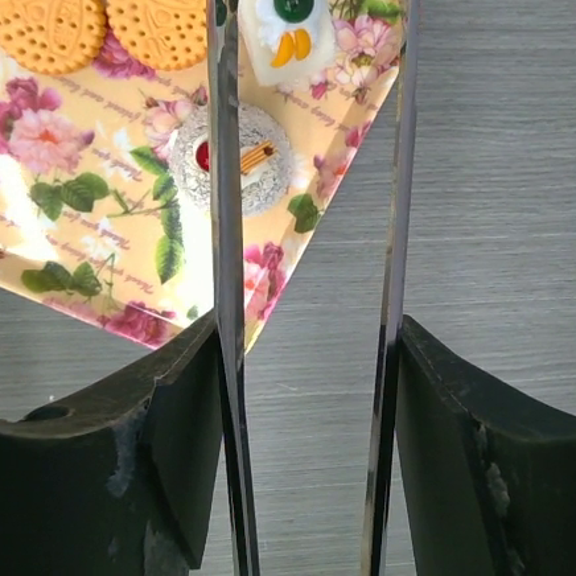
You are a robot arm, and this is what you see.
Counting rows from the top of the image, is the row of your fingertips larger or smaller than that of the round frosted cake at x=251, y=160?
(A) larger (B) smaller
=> A
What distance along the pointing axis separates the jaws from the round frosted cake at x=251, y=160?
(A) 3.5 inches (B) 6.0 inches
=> A
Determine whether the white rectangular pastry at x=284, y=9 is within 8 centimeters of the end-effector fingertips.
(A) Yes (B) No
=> B
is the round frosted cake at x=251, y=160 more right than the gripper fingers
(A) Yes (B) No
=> B
